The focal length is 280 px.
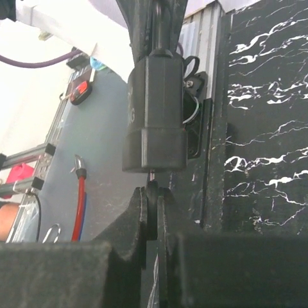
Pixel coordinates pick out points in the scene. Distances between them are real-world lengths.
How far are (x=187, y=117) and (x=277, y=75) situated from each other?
0.167m

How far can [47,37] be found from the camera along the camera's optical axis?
1.316 meters

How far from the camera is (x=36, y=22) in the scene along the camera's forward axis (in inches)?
15.24

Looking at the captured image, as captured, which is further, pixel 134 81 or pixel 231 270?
pixel 134 81

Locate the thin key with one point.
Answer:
[150, 175]

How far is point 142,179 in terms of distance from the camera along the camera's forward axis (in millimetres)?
539

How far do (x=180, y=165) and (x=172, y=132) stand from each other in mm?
14

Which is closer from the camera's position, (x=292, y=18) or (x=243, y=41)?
(x=292, y=18)

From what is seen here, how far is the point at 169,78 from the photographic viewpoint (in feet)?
0.396

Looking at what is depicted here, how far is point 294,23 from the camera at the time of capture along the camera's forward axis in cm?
48.8

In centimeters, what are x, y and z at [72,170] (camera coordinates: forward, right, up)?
(71.2, -20.7, -4.2)

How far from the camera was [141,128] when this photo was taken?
0.113 metres

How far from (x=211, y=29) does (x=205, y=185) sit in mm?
387

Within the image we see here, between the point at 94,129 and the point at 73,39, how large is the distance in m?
0.355

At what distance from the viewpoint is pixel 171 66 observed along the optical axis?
0.405 ft

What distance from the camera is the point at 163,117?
4.51 inches

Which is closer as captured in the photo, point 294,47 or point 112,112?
point 294,47

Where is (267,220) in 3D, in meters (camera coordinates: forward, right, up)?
(0.359, 0.149, -0.087)

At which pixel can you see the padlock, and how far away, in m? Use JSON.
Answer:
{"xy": [155, 116], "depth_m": 0.114}
